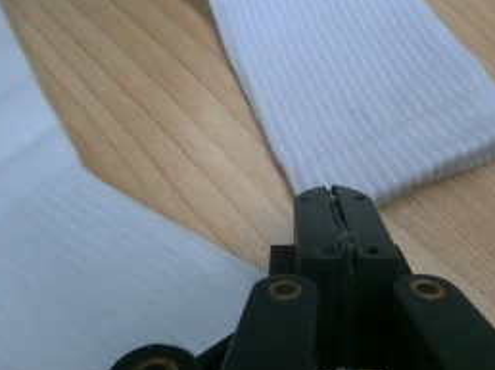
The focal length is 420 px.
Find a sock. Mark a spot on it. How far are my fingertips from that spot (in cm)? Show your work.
Where the fingertips would meet: pixel (325, 221), depth ≈ 11.2 cm
Sock: pixel (384, 114), depth ≈ 11.5 cm
Forward = object depth − fingertip depth = 11.5 − 11.2 = 0.3 cm
Right of the fingertips ≈ 1.6 cm
Down from the fingertips ≈ -2.9 cm
Straight-line distance = √(forward² + right² + down²) = √(0.3² + 1.6² + (-2.9)²) = 3.3 cm
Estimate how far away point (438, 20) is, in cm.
14.0
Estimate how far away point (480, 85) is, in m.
0.12
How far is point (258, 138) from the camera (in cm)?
12.8
